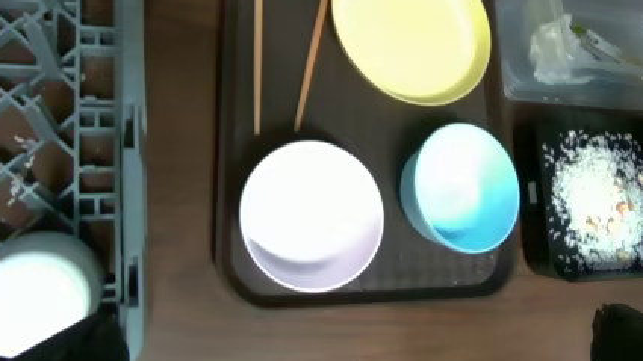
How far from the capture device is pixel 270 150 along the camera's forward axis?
1.439 feet

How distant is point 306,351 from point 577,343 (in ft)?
1.004

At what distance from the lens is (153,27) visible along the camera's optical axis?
1.395 ft

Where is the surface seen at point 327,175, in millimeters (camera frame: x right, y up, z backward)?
(6, 4, -426)

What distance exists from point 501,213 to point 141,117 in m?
0.333

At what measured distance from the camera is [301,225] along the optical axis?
431mm

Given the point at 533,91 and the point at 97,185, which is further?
the point at 533,91

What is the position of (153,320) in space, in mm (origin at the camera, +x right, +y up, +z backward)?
(-129, -108, -391)

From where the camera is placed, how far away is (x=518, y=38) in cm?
53.8

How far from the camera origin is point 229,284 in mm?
412

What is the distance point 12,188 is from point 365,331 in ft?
0.992

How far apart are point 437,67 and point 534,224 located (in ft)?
0.638

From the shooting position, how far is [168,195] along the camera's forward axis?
408mm

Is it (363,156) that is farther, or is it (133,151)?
(363,156)

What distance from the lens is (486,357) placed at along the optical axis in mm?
480

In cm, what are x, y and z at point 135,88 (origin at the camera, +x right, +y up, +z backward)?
(-11.7, 5.8, -31.4)

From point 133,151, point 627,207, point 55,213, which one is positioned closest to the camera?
point 133,151

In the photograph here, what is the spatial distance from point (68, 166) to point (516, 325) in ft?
1.435

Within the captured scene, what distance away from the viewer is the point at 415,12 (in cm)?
51.3

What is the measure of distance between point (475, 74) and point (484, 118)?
4.9 centimetres

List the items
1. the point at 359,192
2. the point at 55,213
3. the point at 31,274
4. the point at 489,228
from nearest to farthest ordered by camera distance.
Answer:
the point at 31,274 → the point at 55,213 → the point at 359,192 → the point at 489,228

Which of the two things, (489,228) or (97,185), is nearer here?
(97,185)

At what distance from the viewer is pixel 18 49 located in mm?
379
